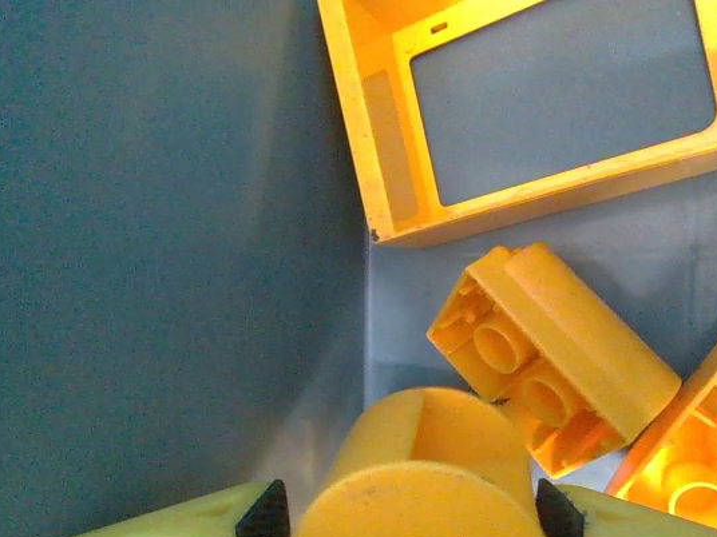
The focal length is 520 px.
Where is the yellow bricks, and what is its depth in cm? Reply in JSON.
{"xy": [554, 354], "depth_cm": 10.5}
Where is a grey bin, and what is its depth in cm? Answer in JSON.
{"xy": [137, 267], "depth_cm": 8.8}
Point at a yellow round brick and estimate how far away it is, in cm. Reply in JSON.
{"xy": [431, 441], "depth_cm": 8.8}
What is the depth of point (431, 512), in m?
0.071
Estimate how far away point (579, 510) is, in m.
0.076
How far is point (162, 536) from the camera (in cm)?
6.9
